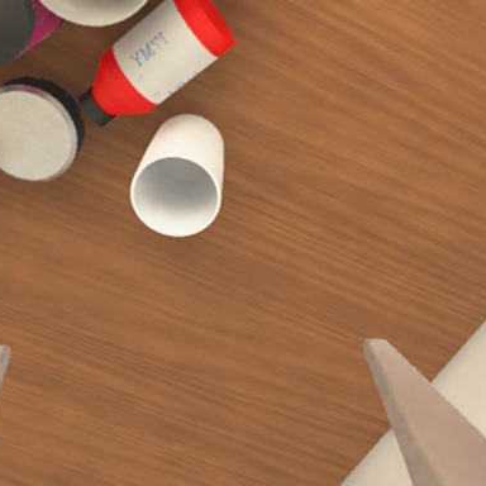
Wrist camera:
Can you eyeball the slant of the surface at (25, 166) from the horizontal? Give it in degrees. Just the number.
0
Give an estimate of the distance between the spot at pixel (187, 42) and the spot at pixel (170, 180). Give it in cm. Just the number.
13.6
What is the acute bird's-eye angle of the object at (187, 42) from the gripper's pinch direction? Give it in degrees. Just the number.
39
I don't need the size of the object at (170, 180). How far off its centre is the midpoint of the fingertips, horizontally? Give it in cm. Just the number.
8.5
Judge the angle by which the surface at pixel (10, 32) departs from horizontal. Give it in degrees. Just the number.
55
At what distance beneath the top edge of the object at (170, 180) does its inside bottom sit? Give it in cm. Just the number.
9.2
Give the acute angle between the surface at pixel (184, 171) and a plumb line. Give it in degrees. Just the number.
90
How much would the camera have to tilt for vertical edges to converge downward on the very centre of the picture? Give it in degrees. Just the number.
30
